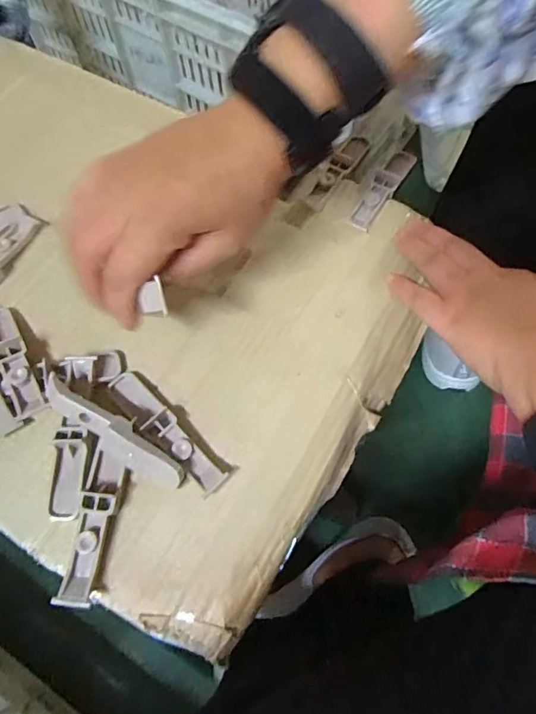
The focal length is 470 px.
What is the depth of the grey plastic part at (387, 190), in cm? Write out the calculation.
Edges: (407, 152), (354, 227)
Real span: about 7.3 cm
Apparent span = sqrt((407 - 354)^2 + (227 - 152)^2) = 92 px
Distance from the camera = focal length * real span / apparent span = 470 * 7.3 / 92 = 37.3 cm
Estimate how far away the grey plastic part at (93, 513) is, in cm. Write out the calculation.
Edges: (108, 452), (68, 608)
Real span: about 9.2 cm
Apparent span = sqrt((108 - 68)^2 + (608 - 452)^2) = 161 px
Distance from the camera = focal length * real span / apparent span = 470 * 9.2 / 161 = 26.9 cm
